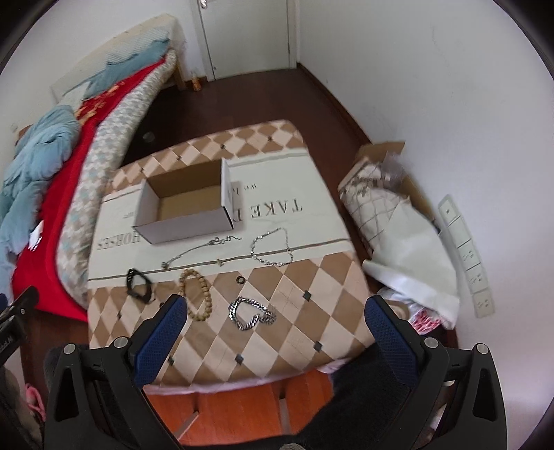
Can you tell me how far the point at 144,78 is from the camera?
0.894 metres

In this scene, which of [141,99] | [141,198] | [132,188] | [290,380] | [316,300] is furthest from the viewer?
[141,99]

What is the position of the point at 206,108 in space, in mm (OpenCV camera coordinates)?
(-550, -1013, 1425)

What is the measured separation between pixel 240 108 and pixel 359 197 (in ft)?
3.886

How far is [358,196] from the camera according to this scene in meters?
0.700

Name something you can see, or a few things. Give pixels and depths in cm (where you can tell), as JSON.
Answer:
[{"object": "checkered tablecloth", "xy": [291, 342], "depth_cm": 29.6}, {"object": "straighter necklace", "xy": [201, 247]}]

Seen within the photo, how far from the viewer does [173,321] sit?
3.51 inches

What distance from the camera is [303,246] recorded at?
36.7cm

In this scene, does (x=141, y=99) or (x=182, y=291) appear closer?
(x=182, y=291)

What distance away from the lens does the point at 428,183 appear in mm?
666

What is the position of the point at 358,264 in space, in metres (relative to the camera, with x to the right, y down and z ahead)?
(0.143, 0.051, 0.349)

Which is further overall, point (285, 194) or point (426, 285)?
point (426, 285)

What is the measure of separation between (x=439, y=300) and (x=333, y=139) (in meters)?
1.039

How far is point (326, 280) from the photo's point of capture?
33.7cm

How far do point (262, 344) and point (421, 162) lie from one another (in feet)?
2.775

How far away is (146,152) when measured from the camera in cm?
122.8

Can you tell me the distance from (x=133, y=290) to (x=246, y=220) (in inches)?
10.40

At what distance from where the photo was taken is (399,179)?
756mm
